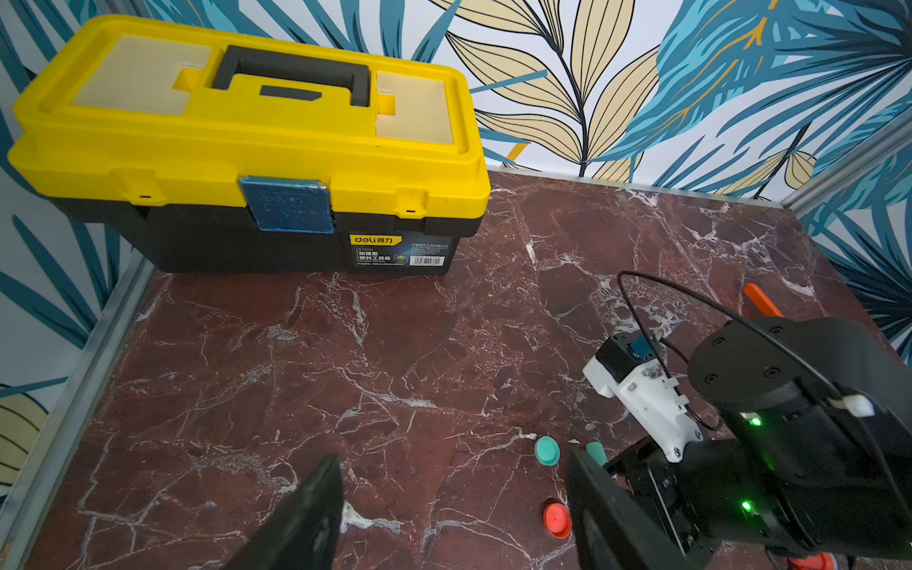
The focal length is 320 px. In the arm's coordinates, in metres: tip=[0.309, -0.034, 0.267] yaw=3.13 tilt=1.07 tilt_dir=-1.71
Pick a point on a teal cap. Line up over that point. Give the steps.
Teal cap: at (546, 446)
Where the gripper would land: (392, 495)
Gap right in the image ≈ 0.161 m
Gap up in the image ≈ 0.044 m
Image right, in the arm's axes = (cos(yaw), sin(yaw)) = (cos(3.13), sin(3.13)) = (-1.000, 0.012)
Image up, in the arm's axes = (-sin(yaw), cos(yaw)) = (-0.012, -1.000)
Move = gap right * image right + gap up * image up = 0.161 * (-1.000, 0.012) + 0.044 * (-0.012, -1.000) = (-0.162, -0.042) m
Goal = tip + move = (0.309, -0.034) + (-0.162, -0.042) = (0.147, -0.076) m
Length of the move = sqrt((-0.162)^2 + (-0.042)^2) = 0.167 m
Lined up before moving (within 0.02 m)? 0.167 >= 0.02, so no
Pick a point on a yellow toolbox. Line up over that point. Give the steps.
Yellow toolbox: at (251, 153)
Where the gripper would land: (392, 495)
Gap right in the image ≈ -0.142 m
Gap up in the image ≈ 0.204 m
Image right, in the arm's axes = (cos(yaw), sin(yaw)) = (cos(3.13), sin(3.13)) = (-1.000, 0.012)
Image up, in the arm's axes = (-sin(yaw), cos(yaw)) = (-0.012, -1.000)
Move = gap right * image right + gap up * image up = -0.142 * (-1.000, 0.012) + 0.204 * (-0.012, -1.000) = (0.140, -0.206) m
Goal = tip + move = (0.309, -0.034) + (0.140, -0.206) = (0.449, -0.240) m
Length of the move = sqrt(0.140^2 + (-0.206)^2) = 0.249 m
Lined up before moving (within 0.02 m)? 0.249 >= 0.02, so no
